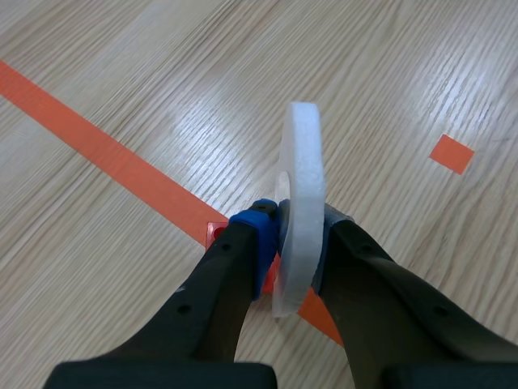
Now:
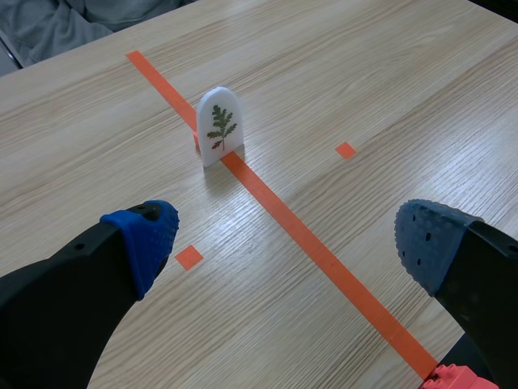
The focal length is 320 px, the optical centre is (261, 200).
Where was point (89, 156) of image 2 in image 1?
out of view
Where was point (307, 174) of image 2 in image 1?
[399, 243]
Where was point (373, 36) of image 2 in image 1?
out of view
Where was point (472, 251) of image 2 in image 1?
on the gripper
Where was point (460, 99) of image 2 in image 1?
out of view
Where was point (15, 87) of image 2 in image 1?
out of view
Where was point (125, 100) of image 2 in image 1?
out of view
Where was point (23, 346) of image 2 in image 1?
on the gripper
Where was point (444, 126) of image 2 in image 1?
out of view
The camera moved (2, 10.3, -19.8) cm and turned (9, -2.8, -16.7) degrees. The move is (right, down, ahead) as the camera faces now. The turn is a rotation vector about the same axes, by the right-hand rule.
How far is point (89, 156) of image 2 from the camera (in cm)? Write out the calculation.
Match in image 1: out of view, so can't triangulate
Depth by eye ~ 37.6 cm
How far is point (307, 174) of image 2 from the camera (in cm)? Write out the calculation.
Match in image 1: (399, 243)
Lens distortion: small
With the camera's turn undone = (399, 243) rotated by (-9, 2.8, 16.7) degrees = (397, 340)
Shift in y = 340 - 174 = 166 px
Pixels from centre = 340 - 200 = 140 px
Depth = (focal length * move down - pixels from centre * move ahead) / shift = (320 * 10.3 - 140 * (-19.8)) / 166 = (3296 - (-2772)) / 166 = 6068 / 166 = 36.6 cm
